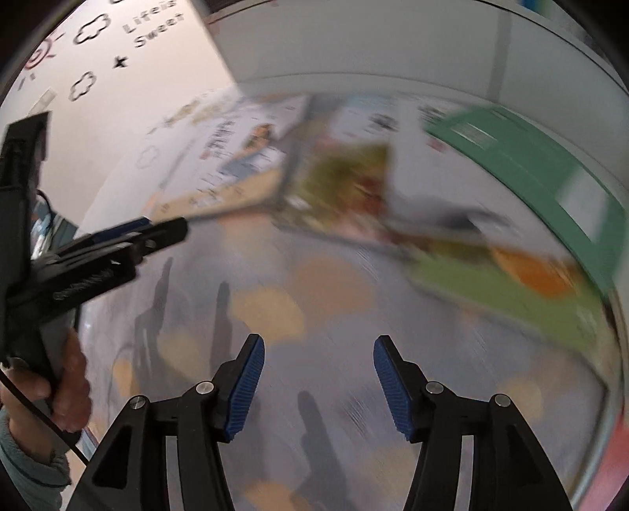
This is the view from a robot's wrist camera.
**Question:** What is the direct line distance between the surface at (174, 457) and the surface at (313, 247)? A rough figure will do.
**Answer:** 19 centimetres

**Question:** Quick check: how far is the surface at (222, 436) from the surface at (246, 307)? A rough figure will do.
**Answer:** 10 centimetres

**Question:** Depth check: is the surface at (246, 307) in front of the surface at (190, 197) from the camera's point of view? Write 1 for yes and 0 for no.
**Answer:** 1

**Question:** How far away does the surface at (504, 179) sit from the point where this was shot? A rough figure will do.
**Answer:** 14 centimetres

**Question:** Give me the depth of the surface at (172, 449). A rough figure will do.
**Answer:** 12 centimetres

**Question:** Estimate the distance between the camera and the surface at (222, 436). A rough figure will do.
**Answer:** 6 centimetres

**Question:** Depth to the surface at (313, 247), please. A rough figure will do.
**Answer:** 16 centimetres

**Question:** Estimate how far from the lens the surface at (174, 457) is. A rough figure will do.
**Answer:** 12 centimetres

